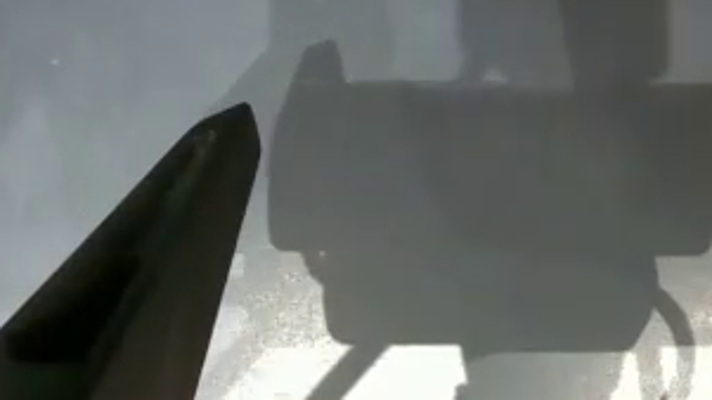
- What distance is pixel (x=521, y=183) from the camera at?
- 16.9 cm.
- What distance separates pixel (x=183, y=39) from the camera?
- 18.0 cm.
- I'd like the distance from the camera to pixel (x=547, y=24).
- 16.7 cm.
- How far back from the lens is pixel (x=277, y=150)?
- 17.7 cm.
